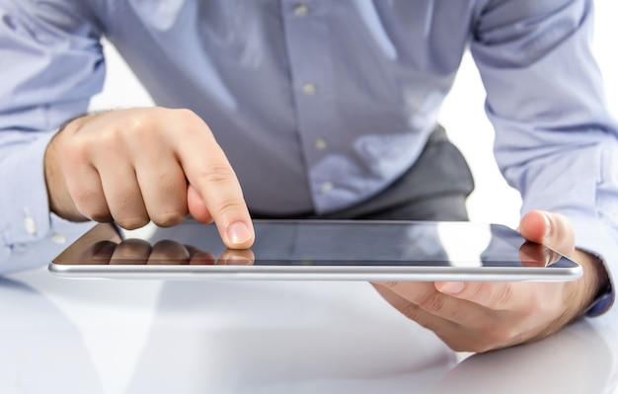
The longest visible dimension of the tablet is 23.5 centimetres.
